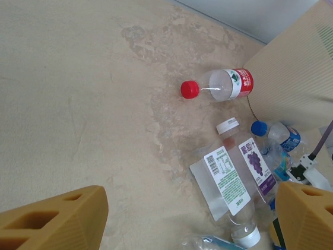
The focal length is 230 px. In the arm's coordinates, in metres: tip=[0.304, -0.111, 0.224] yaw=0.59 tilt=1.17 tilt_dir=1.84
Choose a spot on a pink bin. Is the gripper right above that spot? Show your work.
Pink bin: pixel (309, 69)
Going straight down, the gripper lands at: (65, 237)
Gap right in the picture ≈ 0.317 m
Gap up in the picture ≈ 0.290 m
Picture right, in the arm's axes = (cos(yaw), sin(yaw)) = (cos(0.59), sin(0.59)) = (0.831, 0.556)
Picture up, in the arm's axes = (-sin(yaw), cos(yaw)) = (-0.556, 0.831)
Move = gap right × picture right + gap up × picture up = 0.317 × (0.831, 0.556) + 0.290 × (-0.556, 0.831) = (0.102, 0.417) m
Goal = tip + move = (0.304, -0.111) + (0.102, 0.417) = (0.406, 0.306) m
Distance to move = √(0.102² + 0.417²) = 0.429 m
Lined up (within 0.02 m)? 0.429 ≥ 0.02, so no
